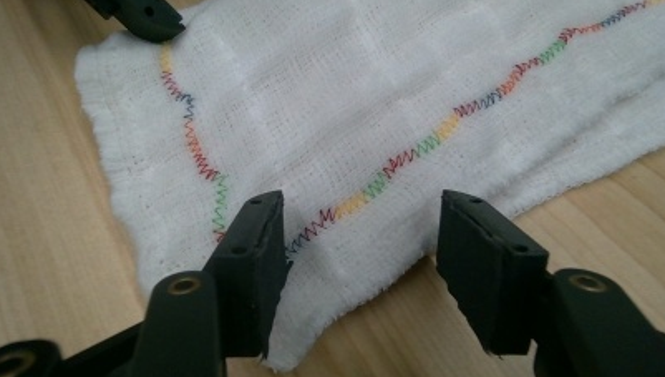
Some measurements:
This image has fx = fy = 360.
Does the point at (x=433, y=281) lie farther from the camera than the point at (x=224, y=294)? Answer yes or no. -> yes
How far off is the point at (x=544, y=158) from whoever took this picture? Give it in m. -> 0.125 m
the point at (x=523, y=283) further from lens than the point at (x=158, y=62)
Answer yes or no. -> no
